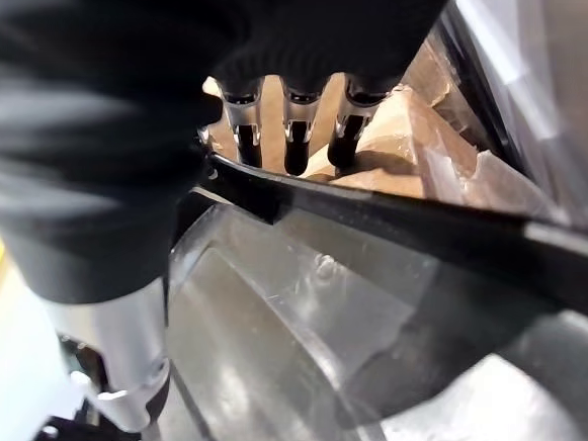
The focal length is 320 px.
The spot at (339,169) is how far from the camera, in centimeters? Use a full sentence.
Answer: The spot at (339,169) is at a depth of 16 cm.
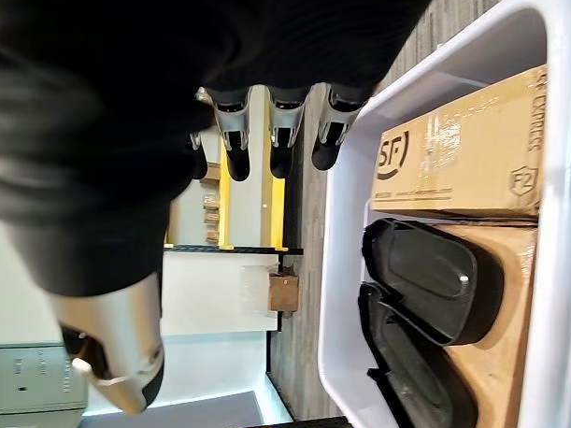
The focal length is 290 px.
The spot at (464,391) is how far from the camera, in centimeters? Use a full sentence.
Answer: The spot at (464,391) is at a depth of 34 cm.
